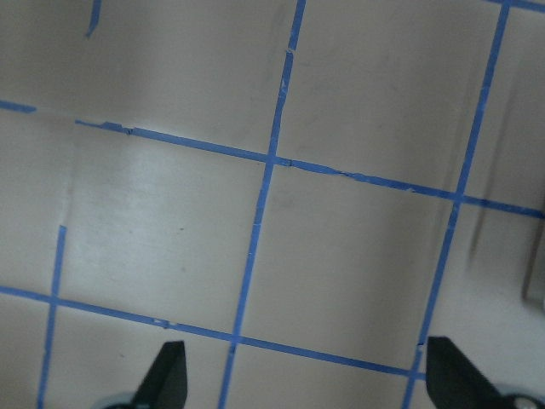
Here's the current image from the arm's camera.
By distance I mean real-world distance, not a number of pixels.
As the crow flies, the spot at pixel 524,60 to the spot at pixel 521,377 is 40 cm.
The real-world distance between the spot at pixel 2,352 and the spot at pixel 350,395 is approximately 48 cm.
The spot at pixel 100,332 appears at a camera distance of 53 cm.
